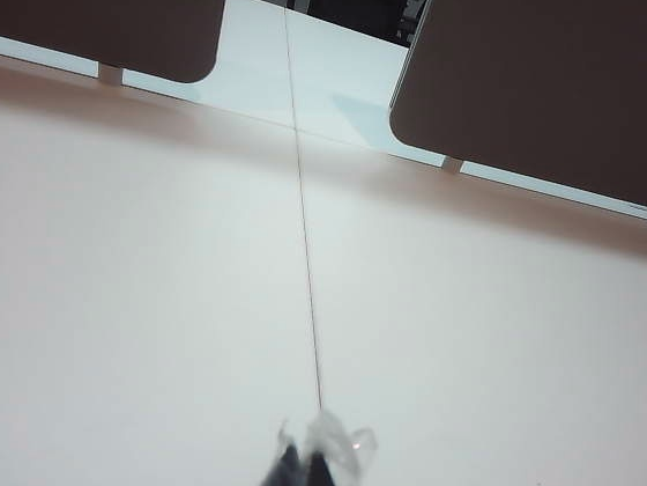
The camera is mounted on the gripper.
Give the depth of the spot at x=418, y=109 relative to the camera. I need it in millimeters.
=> Close to 598 millimeters.
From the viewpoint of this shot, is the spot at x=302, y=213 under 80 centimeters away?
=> Yes
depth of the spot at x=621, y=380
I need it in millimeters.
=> Its depth is about 384 millimeters.
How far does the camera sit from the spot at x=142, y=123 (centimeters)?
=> The spot at x=142, y=123 sits about 51.7 centimeters away.
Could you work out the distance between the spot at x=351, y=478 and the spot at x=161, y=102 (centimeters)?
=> Estimated: 45.4 centimeters.
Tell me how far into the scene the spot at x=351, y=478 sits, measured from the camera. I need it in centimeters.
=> Roughly 25.4 centimeters.
